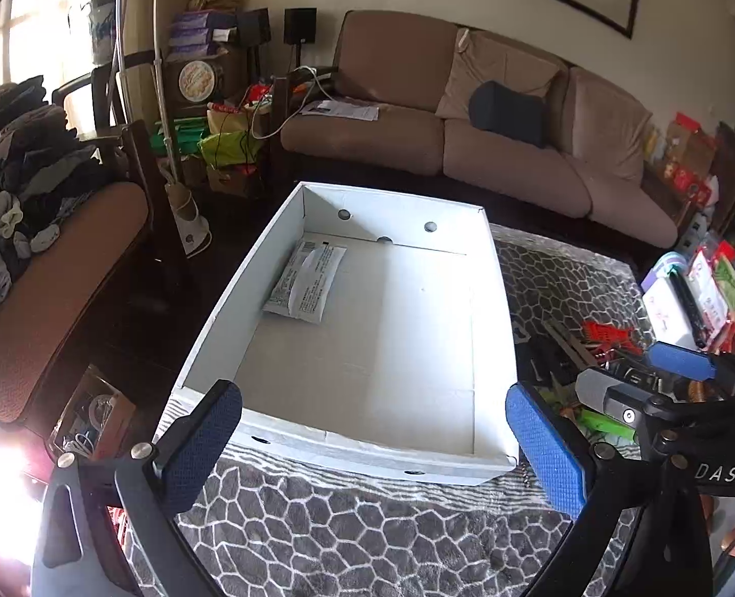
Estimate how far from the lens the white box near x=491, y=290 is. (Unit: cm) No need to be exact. It's roughly 37 cm from the lens.
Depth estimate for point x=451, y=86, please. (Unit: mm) 1184 mm from the camera.
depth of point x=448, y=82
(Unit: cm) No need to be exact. About 118 cm.
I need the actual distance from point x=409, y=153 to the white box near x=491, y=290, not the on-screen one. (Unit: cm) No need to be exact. It comes to 81 cm.
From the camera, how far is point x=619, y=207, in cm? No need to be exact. Approximately 97 cm.
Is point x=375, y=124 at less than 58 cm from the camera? no
